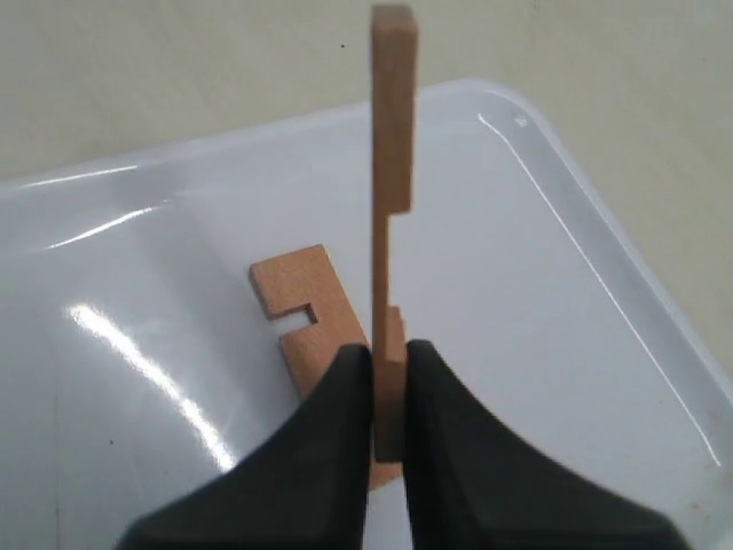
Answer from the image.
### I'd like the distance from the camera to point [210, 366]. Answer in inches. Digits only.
6.5

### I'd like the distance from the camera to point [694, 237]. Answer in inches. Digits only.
10.1

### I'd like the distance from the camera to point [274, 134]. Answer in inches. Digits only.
7.9

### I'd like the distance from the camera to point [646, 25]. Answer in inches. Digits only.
12.7

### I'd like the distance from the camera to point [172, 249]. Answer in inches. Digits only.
6.9

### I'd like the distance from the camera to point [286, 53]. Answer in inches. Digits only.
9.1

